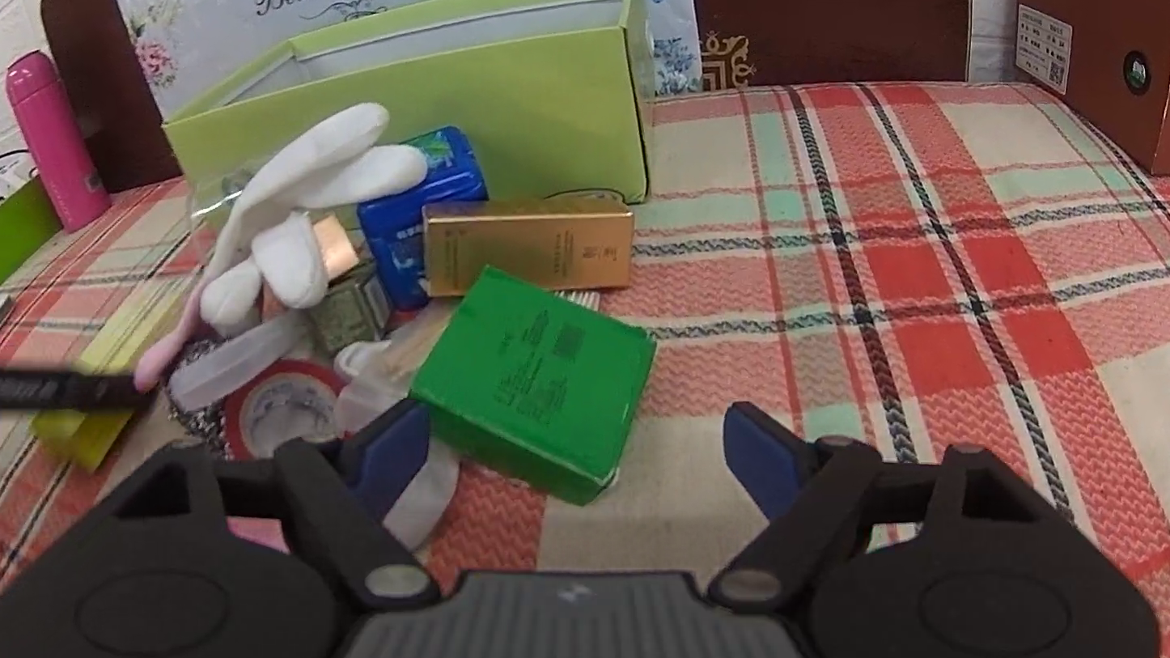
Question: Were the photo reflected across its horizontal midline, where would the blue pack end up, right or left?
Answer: Left

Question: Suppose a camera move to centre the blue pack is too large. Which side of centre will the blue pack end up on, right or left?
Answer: Right

